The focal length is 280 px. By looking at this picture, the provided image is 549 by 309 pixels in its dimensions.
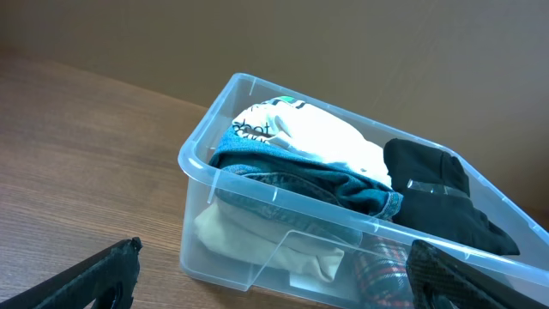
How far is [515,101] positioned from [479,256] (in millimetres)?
577

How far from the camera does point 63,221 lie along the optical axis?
26.7cm

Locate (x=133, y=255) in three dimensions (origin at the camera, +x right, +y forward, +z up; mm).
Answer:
(-48, 93, -34)

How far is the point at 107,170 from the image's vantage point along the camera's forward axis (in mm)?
345

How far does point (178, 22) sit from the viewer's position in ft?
1.668

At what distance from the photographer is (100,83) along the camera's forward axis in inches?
20.74

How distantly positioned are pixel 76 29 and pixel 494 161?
973 millimetres

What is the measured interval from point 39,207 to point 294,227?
0.831ft

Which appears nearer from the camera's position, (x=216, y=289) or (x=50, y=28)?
(x=216, y=289)

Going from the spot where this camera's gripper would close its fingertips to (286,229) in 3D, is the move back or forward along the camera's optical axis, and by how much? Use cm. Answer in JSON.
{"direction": "forward", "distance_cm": 12.5}

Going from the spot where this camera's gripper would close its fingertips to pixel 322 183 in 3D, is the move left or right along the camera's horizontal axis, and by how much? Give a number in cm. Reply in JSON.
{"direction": "right", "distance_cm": 3.9}

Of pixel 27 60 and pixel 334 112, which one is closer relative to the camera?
pixel 334 112

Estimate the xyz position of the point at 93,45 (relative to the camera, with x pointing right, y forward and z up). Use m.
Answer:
(-0.346, 0.526, 0.211)

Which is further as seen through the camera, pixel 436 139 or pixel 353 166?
pixel 436 139

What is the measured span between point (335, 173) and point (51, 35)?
23.82 inches

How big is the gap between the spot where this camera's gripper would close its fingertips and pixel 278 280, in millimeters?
198

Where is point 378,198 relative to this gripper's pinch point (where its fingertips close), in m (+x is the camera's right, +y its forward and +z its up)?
(0.077, 0.108, 0.002)

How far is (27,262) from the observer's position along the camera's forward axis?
0.743ft

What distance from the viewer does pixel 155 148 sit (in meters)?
0.416

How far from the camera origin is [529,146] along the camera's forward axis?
2.210 ft

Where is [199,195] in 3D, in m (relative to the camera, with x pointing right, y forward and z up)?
(-0.056, 0.205, -0.029)

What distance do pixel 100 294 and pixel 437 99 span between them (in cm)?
68.1

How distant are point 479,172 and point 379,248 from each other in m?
0.661

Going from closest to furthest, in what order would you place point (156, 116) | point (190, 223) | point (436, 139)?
1. point (190, 223)
2. point (156, 116)
3. point (436, 139)

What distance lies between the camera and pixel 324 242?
0.755 ft

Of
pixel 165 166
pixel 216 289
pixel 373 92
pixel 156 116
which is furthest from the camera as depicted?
pixel 373 92

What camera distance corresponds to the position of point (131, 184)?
1.116ft
